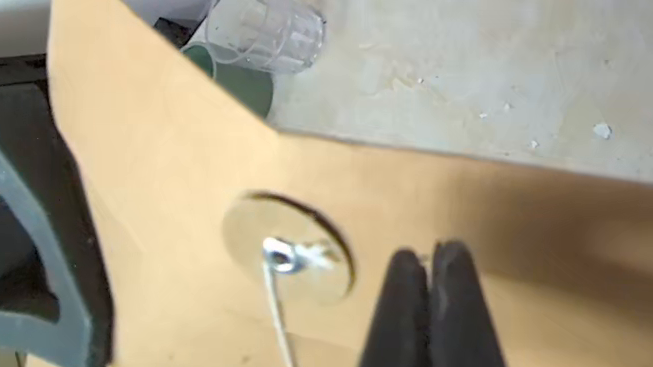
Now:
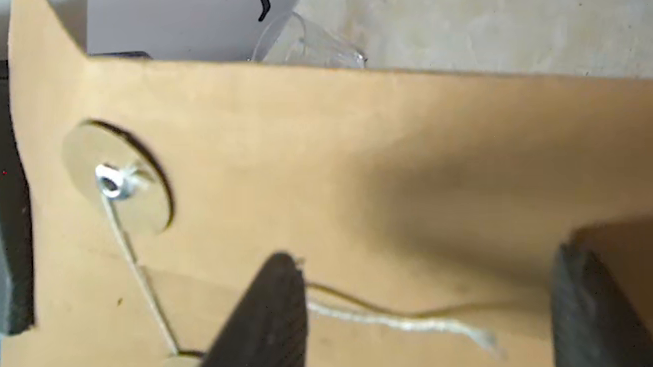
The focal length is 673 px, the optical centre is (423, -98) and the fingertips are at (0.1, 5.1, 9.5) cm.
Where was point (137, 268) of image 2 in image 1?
[283, 333]
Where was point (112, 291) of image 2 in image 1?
[238, 349]
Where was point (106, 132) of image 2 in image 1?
[287, 208]
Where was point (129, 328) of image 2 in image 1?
out of view
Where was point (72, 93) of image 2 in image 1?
[240, 160]
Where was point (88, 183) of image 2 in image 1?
[249, 253]
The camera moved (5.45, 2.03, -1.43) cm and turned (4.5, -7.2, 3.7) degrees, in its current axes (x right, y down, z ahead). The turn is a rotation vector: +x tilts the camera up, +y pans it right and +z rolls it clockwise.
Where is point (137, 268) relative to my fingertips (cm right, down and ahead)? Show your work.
Same point in image 1: (283, 333)
Lens distortion: small
Corrected for the turn = (283, 333) rotated by (-4.5, 7.2, -3.7) degrees = (395, 410)
Shift in x = 395 − 137 = 258 px
Pixels from centre = 395 − 423 = -28 px
Depth = (focal length × move right − pixels from centre × move ahead) ÷ shift = (673 × 5.45 − (-28) × (-1.43)) ÷ 258 = (3667.85 − 40.04) ÷ 258 = 3627.81 ÷ 258 = 14.1 cm
Right of the camera ≈ -6.0 cm
Down from the camera ≈ 7.2 cm
From the fingertips = (right, down, depth) − fingertips = (-6.0, 7.2, 14.1) − (0.1, 5.1, 9.5) = (-6.1, 2.1, 4.6) cm
Between the fingers? no
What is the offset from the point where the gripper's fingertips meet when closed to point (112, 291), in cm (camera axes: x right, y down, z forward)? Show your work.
Same point in image 1: (238, 349)
Lens distortion: small
Corrected for the turn = (238, 349) rotated by (-4.5, 7.2, -3.7) degrees = (350, 426)
Shift in x = 350 − 112 = 238 px
Pixels from centre = 350 − 423 = -73 px
Depth = (focal length × move right − pixels from centre × move ahead) ÷ shift = (673 × 5.45 − (-73) × (-1.43)) ÷ 238 = (3667.85 − 104.39) ÷ 238 = 3563.46 ÷ 238 = 15.0 cm
Right of the camera ≈ -6.9 cm
Down from the camera ≈ 8.1 cm
From the fingertips = (right, down, depth) − fingertips = (-6.9, 8.1, 15.0) − (0.1, 5.1, 9.5) = (-7.0, 3.0, 5.5) cm
Between the fingers? no
